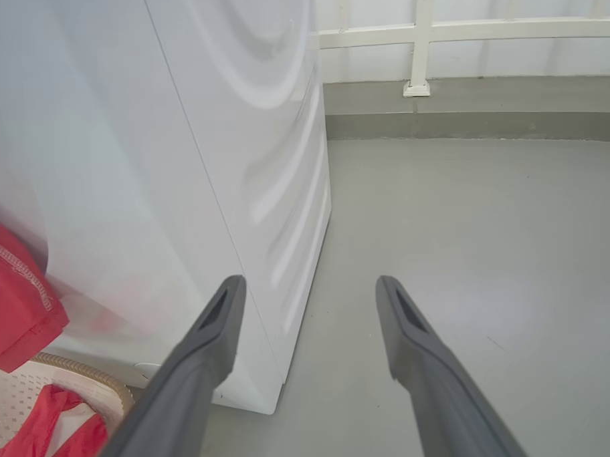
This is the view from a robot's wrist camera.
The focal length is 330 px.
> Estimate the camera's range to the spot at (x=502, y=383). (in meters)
0.439 m
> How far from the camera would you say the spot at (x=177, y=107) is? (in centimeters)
20.0 cm
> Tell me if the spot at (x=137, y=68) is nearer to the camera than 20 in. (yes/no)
yes
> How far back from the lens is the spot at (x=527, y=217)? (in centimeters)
69.9 cm
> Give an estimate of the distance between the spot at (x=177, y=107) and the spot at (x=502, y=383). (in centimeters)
51.6 cm
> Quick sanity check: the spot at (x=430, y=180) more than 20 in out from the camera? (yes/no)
yes
